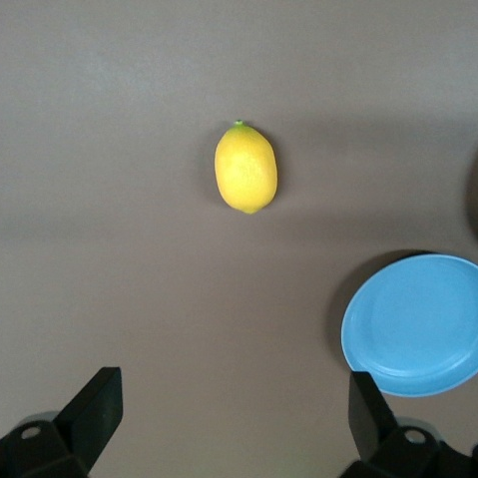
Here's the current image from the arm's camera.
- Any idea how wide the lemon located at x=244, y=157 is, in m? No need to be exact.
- 0.06m.
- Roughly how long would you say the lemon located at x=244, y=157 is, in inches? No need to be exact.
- 3in.
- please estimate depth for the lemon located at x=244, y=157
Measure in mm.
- 368mm.
